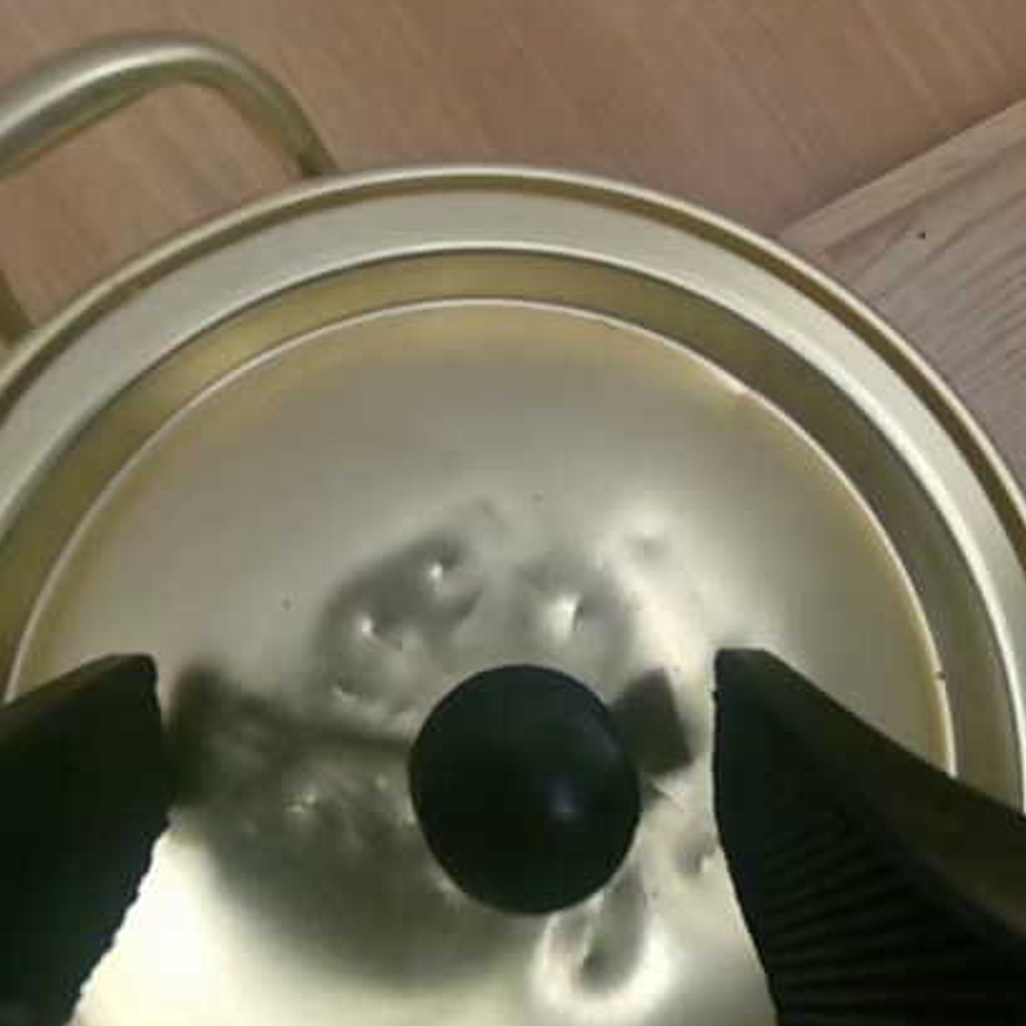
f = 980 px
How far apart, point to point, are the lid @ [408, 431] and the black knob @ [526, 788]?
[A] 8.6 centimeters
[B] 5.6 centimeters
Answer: B
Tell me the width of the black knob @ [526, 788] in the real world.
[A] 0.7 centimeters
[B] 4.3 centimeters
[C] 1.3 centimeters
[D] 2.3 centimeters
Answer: D
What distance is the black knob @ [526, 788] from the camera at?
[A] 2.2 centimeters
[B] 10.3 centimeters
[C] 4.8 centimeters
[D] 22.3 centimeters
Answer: B
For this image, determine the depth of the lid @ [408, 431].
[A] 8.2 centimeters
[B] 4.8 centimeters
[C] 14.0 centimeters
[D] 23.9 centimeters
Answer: C
